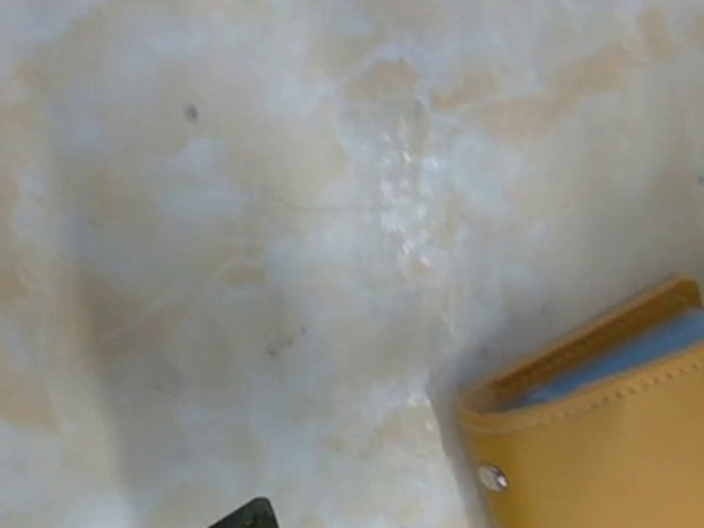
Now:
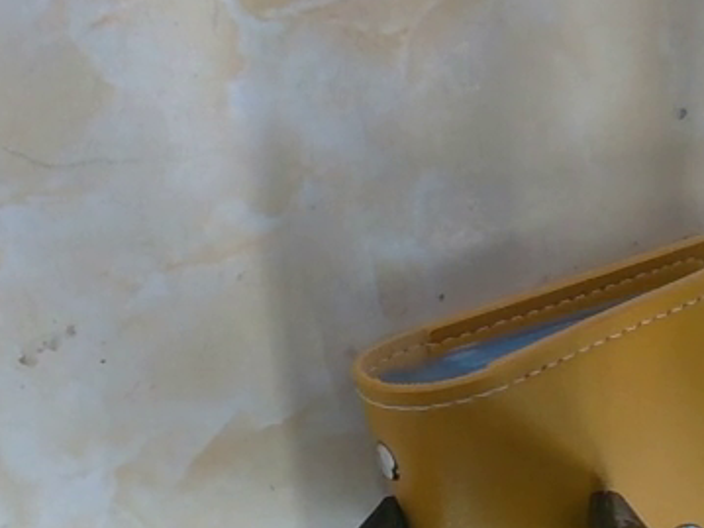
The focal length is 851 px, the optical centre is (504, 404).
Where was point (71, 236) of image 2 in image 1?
[313, 261]
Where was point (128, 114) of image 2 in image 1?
[358, 177]
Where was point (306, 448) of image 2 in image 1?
[449, 424]
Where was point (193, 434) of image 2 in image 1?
[375, 412]
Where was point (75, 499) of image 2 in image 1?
[291, 462]
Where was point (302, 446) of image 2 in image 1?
[446, 423]
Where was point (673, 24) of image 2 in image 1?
[695, 119]
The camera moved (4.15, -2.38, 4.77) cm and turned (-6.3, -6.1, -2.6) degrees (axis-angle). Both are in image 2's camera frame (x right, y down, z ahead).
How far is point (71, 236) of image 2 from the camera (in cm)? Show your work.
Same point in image 1: (313, 261)
Lens distortion: small
Without the rotation = (313, 261) rotated by (6.3, 6.1, 2.6) degrees = (412, 159)
Shift in x = 412 - 71 = 341 px
Pixels from centre = 412 - 504 = -92 px
Depth = (focal length × move right - pixels from centre × move ahead) / shift = (851 × 4.15 - (-92) × 4.77) / 341 = (3531.65 - (-438.84)) / 341 = 3970.49 / 341 = 11.6 cm
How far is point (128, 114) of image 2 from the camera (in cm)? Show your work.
Same point in image 1: (358, 177)
Lens distortion: small
Without the rotation = (358, 177) rotated by (6.3, 6.1, 2.6) degrees = (459, 72)
Shift in x = 459 - 128 = 331 px
Pixels from centre = 459 - 504 = -45 px
Depth = (focal length × move right - pixels from centre × move ahead) / shift = (851 × 4.15 - (-45) × 4.77) / 331 = (3531.65 - (-214.65)) / 331 = 3746.3 / 331 = 11.3 cm
